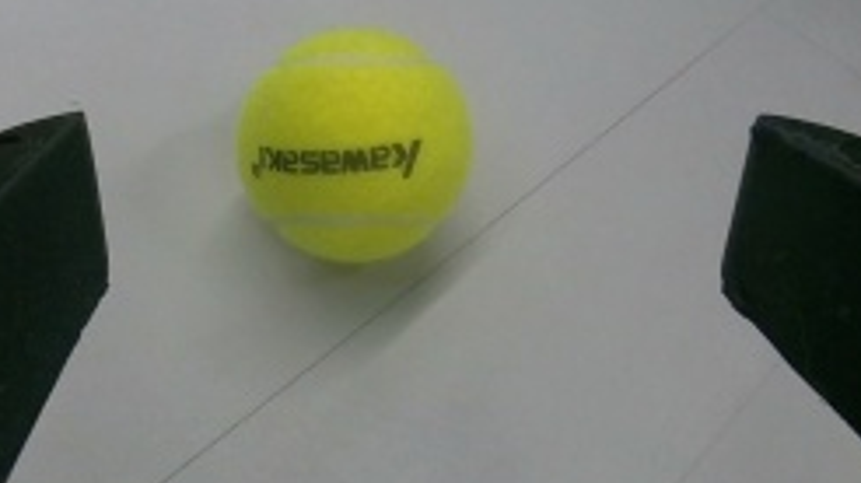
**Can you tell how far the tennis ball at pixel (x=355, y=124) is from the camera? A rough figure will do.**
7 in

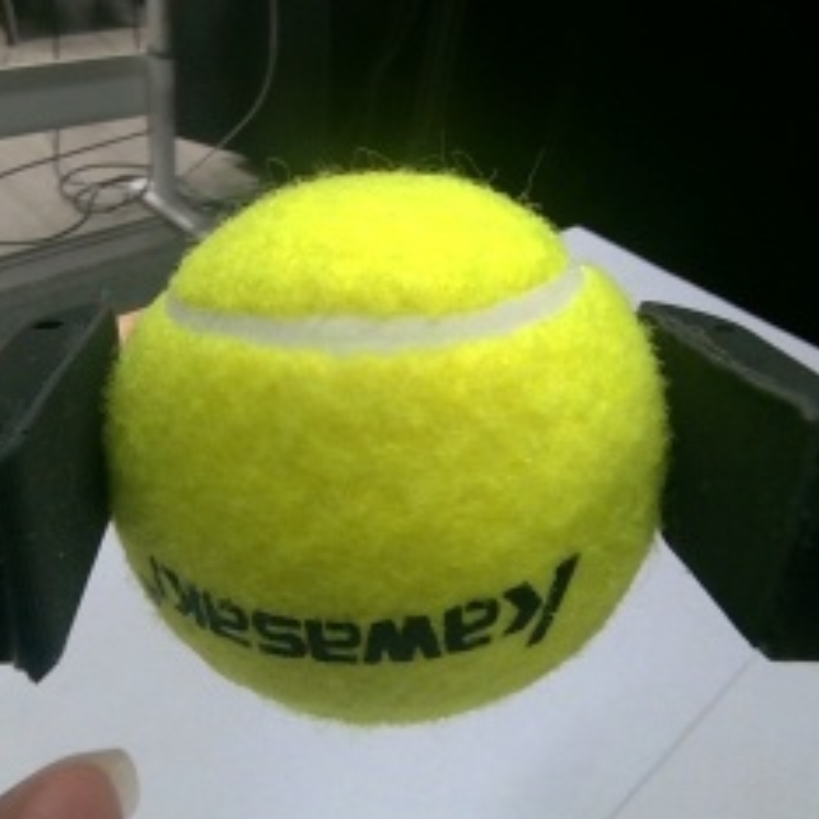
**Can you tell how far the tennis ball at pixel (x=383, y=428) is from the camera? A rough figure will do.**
3 in

